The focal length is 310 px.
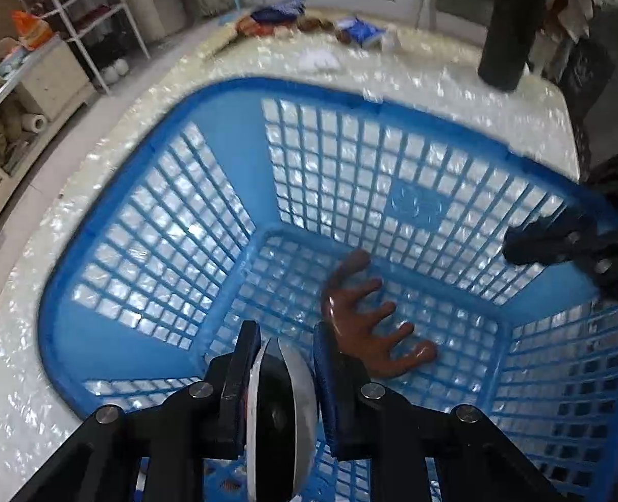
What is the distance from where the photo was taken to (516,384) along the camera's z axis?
0.168 meters

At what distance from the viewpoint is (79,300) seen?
112 millimetres

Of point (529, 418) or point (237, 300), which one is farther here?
point (237, 300)

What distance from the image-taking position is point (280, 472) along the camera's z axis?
0.221 feet

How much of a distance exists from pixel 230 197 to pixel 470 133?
5.83 inches

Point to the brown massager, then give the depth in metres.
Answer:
(369, 321), 0.205 metres

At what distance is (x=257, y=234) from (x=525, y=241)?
0.190 metres

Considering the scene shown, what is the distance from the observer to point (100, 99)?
3.766 feet

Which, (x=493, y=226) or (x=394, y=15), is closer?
(x=493, y=226)

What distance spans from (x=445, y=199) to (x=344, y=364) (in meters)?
0.107

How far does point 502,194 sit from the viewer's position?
130 millimetres

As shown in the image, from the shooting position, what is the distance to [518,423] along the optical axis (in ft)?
0.475

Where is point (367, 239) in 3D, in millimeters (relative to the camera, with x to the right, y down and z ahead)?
(41, -8, 217)

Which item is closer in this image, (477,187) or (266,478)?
(266,478)

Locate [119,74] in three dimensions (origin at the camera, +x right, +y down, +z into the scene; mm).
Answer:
(-942, -900, 1182)

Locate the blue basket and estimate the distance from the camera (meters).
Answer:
(175, 127), 0.139 meters

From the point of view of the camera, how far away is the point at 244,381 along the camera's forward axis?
3.34 inches

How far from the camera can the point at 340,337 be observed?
203 mm

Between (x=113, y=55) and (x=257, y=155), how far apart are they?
166.4 cm
